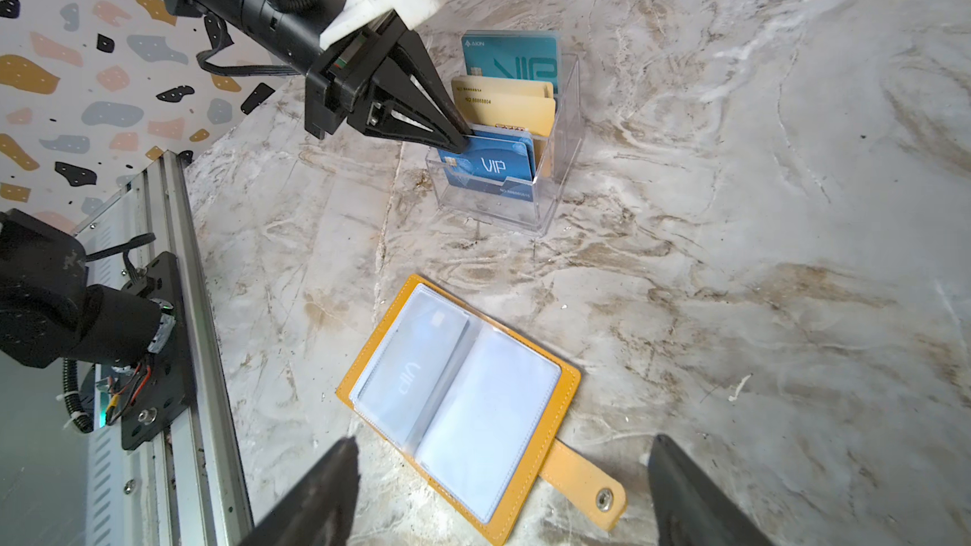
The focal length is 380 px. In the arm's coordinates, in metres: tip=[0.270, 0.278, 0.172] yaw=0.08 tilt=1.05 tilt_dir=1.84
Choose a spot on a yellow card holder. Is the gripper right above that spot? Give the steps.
Yellow card holder: pixel (492, 420)
Spot straight below the gripper: (581, 473)
Offset right in the picture ≈ -0.054 m
Offset up in the picture ≈ 0.028 m
Picture right, in the arm's axes = (cos(yaw), sin(yaw)) = (cos(0.08), sin(0.08)) = (0.997, 0.080)
Picture up, in the arm's axes = (-sin(yaw), cos(yaw)) = (-0.080, 0.997)
Move = offset right · picture right + offset up · picture up = -0.054 · (0.997, 0.080) + 0.028 · (-0.080, 0.997) = (-0.056, 0.024) m
New position = tip + move = (0.270, 0.278) + (-0.056, 0.024) = (0.214, 0.302) m
Distance to move = √((-0.056)² + 0.024²) = 0.061 m
Lined up (within 0.02 m)? 0.061 ≥ 0.02, so no
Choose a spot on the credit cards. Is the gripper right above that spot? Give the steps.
Credit cards: pixel (408, 368)
Spot straight below the gripper: (581, 473)
Offset right in the picture ≈ -0.116 m
Offset up in the picture ≈ 0.063 m
Picture right, in the arm's axes = (cos(yaw), sin(yaw)) = (cos(0.08), sin(0.08)) = (0.997, 0.080)
Picture up, in the arm's axes = (-sin(yaw), cos(yaw)) = (-0.080, 0.997)
Move = offset right · picture right + offset up · picture up = -0.116 · (0.997, 0.080) + 0.063 · (-0.080, 0.997) = (-0.121, 0.054) m
New position = tip + move = (0.270, 0.278) + (-0.121, 0.054) = (0.149, 0.332) m
Distance to move = √((-0.121)² + 0.054²) = 0.133 m
Lined up (within 0.02 m)? 0.133 ≥ 0.02, so no
